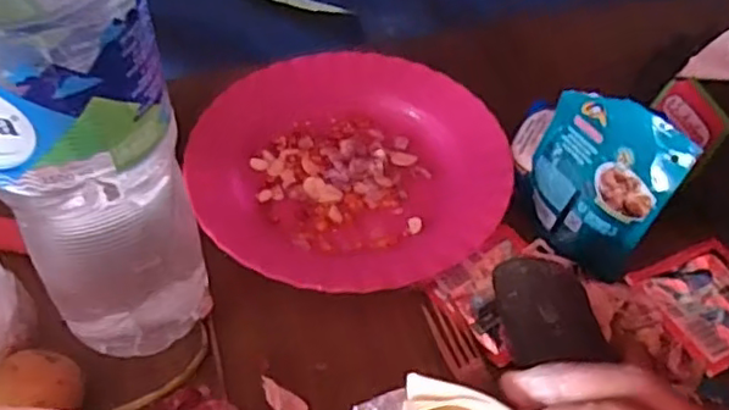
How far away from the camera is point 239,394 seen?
0.429m

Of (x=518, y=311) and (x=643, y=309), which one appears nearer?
(x=518, y=311)

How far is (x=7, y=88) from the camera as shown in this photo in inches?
10.90

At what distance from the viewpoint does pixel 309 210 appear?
0.514m

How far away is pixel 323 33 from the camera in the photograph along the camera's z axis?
911 millimetres

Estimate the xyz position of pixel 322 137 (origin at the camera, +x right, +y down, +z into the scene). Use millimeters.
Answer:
(-31, -51, 561)

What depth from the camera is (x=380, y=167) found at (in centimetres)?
53.9

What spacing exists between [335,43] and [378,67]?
0.346 m

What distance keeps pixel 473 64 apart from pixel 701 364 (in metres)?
0.325

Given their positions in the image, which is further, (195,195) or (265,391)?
(195,195)

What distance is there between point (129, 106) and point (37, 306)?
194 mm

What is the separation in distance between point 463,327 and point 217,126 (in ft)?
0.756

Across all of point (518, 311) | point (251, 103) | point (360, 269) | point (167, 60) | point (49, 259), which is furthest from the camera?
point (167, 60)

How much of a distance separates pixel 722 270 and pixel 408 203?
0.210 m

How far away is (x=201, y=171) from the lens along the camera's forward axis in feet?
1.694

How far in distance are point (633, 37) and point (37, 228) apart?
1.636ft

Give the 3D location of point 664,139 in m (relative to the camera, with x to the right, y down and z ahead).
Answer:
(0.170, -0.037, 0.423)

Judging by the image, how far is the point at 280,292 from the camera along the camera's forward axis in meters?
0.445

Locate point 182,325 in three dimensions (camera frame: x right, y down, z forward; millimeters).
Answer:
(-110, 73, 454)

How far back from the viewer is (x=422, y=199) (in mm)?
527

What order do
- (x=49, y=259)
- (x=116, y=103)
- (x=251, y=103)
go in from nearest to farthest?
(x=116, y=103) < (x=49, y=259) < (x=251, y=103)

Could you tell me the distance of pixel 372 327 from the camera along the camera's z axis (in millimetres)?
443
